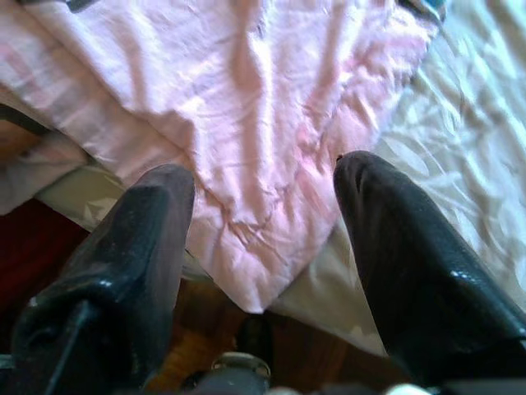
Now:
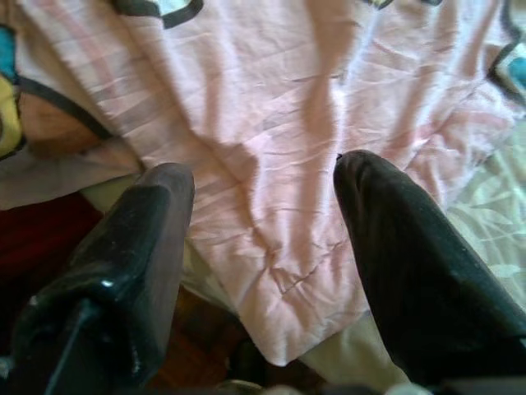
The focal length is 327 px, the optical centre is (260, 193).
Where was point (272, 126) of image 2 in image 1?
[203, 90]
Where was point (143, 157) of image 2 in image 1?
[83, 145]
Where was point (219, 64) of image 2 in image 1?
[136, 38]
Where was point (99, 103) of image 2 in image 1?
[24, 98]
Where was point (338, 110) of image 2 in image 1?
[263, 62]
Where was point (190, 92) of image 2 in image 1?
[113, 70]
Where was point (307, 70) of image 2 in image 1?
[226, 29]
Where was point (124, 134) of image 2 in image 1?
[59, 125]
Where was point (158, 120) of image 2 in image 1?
[88, 105]
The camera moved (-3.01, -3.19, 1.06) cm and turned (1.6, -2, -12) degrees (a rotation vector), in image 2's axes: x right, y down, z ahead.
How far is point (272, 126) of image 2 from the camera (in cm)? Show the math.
In image 1: (203, 90)
Lens distortion: small
With the camera's turn undone = (203, 90) rotated by (-1.6, 2, 12) degrees = (236, 92)
Parallax in x = 236 − 272 = -36 px
Pixels from centre = 236 − 260 = -24 px
Depth = (focal length × move right − pixels from centre × move ahead) / parallax = (327 × (-3.01) − (-24) × 1.06) / (-36) = (-984.27 − (-25.44)) / (-36) = -958.83 / (-36) = 26.6 cm
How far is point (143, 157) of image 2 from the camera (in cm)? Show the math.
In image 1: (83, 145)
Lens distortion: small
With the camera's turn undone = (83, 145) rotated by (-1.6, 2, 12) degrees = (111, 121)
Parallax in y = 121 − 157 = -36 px
Pixels from centre = 121 − 193 = -72 px
Depth = (focal length × move down − pixels from centre × move ahead) / parallax = (327 × (-3.19) − (-72) × 1.06) / (-36) = (-1043.13 − (-76.32)) / (-36) = -966.81 / (-36) = 26.9 cm
